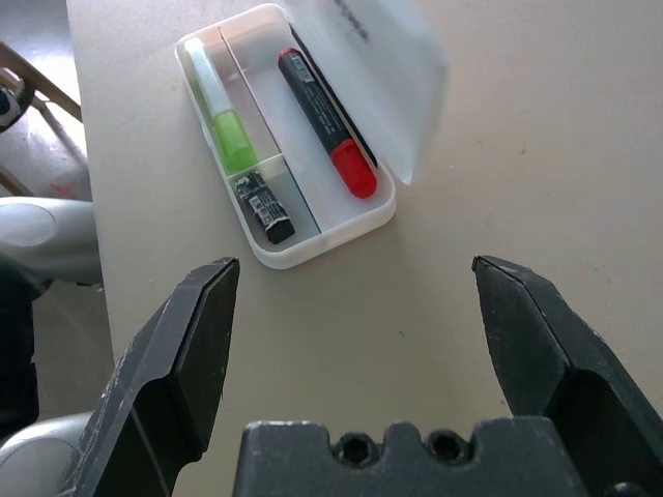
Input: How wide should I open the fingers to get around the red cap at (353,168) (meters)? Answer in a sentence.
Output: The width across the red cap at (353,168) works out to 0.016 meters.
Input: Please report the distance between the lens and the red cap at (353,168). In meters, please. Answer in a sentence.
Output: The red cap at (353,168) appears at a camera distance of 0.236 meters.
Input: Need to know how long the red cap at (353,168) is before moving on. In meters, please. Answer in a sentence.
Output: The physical length of the red cap at (353,168) comes to roughly 0.035 meters.
